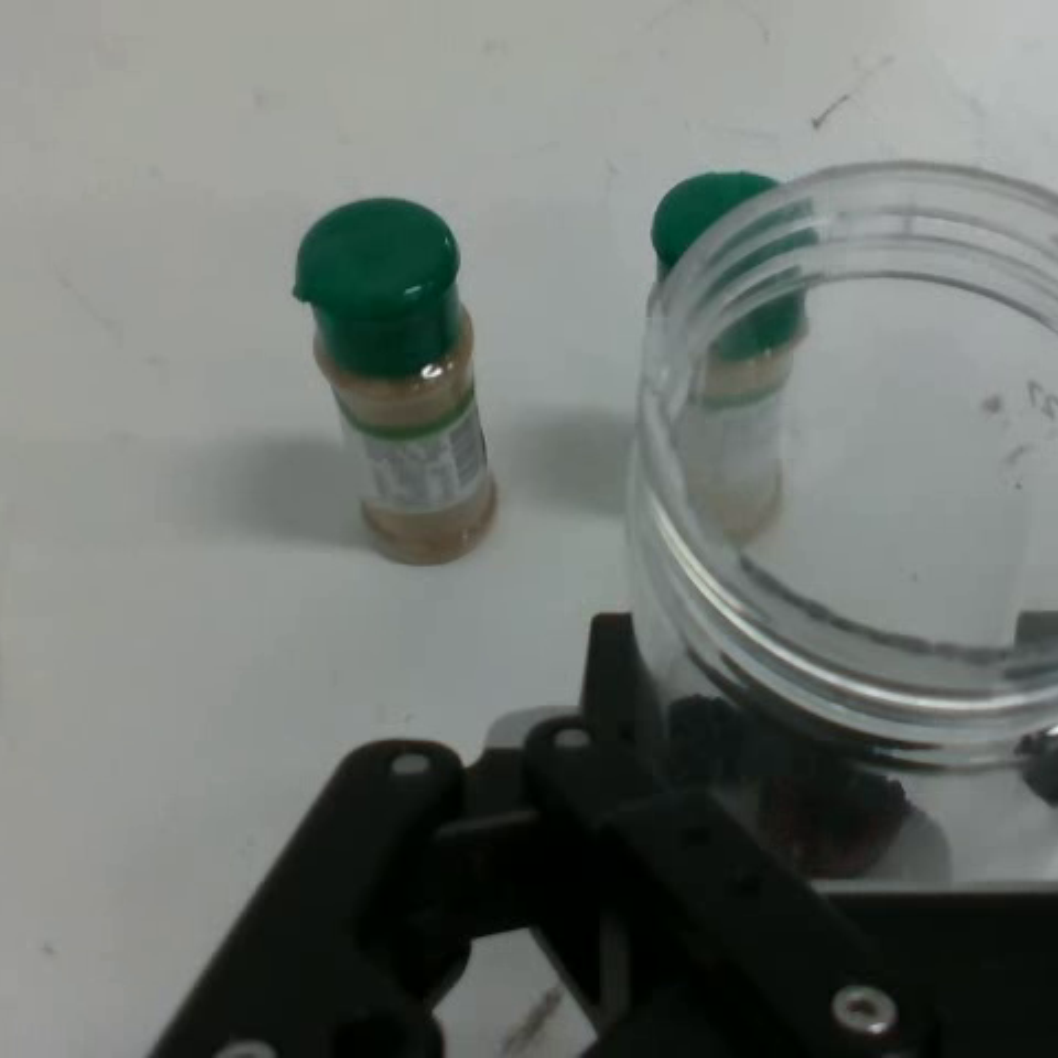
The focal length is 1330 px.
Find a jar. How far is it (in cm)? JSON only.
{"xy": [380, 263], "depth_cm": 29.5}
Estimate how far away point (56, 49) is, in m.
0.502
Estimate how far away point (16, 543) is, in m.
0.377
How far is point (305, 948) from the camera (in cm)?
10.9
